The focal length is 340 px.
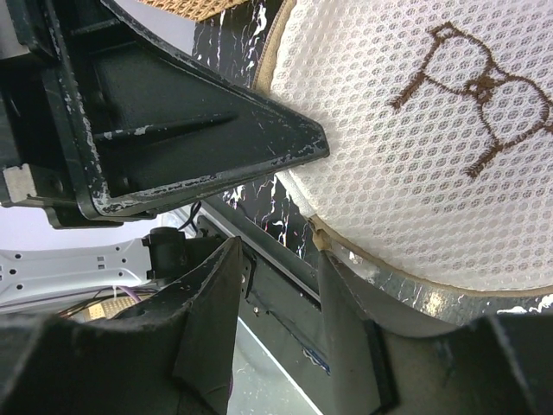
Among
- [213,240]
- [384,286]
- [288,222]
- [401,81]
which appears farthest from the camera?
[213,240]

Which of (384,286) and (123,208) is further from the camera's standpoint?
(384,286)

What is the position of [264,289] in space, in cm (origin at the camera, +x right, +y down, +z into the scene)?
(-2.3, 11.6, 50.5)

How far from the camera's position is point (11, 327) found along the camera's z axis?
3.2 centimetres

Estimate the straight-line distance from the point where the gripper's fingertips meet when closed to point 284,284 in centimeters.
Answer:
33.1

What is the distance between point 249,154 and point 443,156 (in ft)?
0.241

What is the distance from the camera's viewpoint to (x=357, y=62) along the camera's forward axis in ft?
0.428

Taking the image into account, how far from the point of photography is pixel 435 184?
0.422ft

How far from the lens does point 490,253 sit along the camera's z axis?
0.128 m

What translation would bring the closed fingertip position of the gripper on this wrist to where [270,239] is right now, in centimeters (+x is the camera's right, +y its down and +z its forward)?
(-1.3, 2.1, 34.8)

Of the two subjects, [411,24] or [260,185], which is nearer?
[411,24]

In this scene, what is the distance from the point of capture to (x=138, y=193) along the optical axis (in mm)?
108

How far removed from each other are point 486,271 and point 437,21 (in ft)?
0.323

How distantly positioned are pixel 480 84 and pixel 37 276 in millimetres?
464

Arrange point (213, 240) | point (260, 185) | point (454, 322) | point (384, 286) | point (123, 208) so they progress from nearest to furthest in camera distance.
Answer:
point (123, 208), point (454, 322), point (384, 286), point (260, 185), point (213, 240)

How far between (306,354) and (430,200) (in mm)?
360

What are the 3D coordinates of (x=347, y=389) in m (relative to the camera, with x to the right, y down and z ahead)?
(0.014, 0.038, 0.071)

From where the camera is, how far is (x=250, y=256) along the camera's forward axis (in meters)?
0.531

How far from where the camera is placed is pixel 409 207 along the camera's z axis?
0.131m

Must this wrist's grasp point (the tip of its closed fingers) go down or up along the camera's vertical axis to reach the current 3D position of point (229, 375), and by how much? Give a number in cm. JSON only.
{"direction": "down", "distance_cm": 3.6}

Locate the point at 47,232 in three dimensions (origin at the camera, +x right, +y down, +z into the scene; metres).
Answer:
(-0.480, 0.043, 0.690)

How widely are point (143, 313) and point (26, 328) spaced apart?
1.57 inches

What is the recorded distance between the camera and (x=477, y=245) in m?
0.129

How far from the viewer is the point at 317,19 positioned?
4.98 inches

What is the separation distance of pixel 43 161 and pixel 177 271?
16.83 inches

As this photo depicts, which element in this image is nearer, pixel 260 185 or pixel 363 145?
pixel 363 145

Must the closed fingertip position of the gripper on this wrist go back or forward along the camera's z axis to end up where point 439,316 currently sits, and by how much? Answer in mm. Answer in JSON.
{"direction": "forward", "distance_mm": 151}
